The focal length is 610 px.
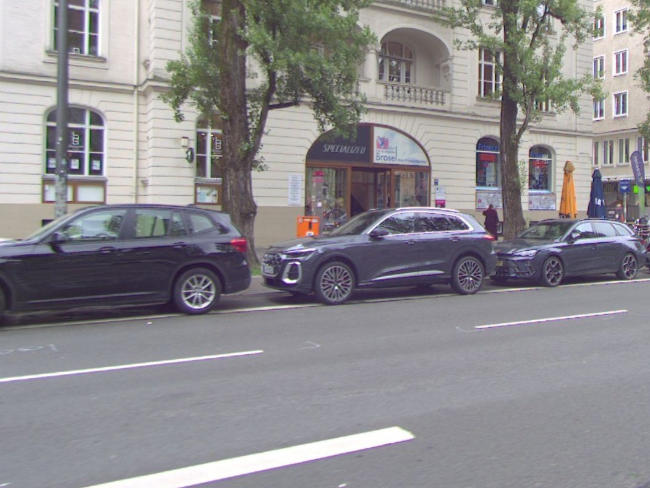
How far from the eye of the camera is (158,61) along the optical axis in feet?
67.7

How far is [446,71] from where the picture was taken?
2560 cm

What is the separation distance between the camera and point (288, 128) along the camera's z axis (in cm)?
2267

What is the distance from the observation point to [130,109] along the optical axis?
21.7m

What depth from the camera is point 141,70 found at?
71.6 ft

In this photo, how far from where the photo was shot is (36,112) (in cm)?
2062

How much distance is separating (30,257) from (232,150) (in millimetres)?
7380

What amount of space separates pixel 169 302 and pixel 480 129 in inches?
764

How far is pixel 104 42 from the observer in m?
21.3

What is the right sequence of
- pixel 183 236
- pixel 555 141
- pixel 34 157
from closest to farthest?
pixel 183 236 < pixel 34 157 < pixel 555 141

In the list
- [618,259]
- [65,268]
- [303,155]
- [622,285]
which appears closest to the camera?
[65,268]

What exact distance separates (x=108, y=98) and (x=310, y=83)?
9.79 m

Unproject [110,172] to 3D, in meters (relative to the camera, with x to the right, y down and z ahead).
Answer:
(-7.30, -2.39, 21.66)

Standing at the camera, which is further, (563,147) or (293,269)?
(563,147)

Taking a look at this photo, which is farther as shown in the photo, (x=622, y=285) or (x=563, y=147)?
(x=563, y=147)

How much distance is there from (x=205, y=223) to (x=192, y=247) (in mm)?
419

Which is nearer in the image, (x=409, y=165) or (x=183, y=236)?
(x=183, y=236)

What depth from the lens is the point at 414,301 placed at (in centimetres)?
1029

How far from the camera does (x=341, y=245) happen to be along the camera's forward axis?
1058 cm

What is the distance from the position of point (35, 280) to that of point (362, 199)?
20.2 m

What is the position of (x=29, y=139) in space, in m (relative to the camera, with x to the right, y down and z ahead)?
(-9.47, -3.30, 20.63)

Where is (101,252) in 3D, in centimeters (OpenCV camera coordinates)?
(-317, 11, 914)

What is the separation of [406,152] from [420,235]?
14214 mm
